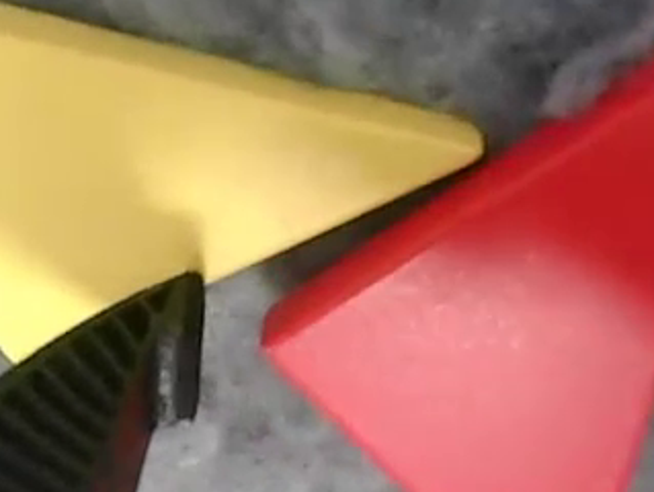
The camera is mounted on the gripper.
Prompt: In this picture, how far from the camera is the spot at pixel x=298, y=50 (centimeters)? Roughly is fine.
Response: Seen from the camera, the spot at pixel x=298, y=50 lies at a depth of 12 centimeters.

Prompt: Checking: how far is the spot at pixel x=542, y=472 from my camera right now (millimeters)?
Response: The spot at pixel x=542, y=472 sits 139 millimeters from the camera.

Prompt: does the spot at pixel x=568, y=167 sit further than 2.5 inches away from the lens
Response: Yes.

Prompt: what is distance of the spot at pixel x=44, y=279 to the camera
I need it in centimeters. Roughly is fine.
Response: In camera coordinates, the spot at pixel x=44, y=279 has a depth of 13 centimeters.

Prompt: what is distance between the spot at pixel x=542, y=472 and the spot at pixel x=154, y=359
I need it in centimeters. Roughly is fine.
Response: Taking depth into account, the spot at pixel x=542, y=472 and the spot at pixel x=154, y=359 are 6 centimeters apart.

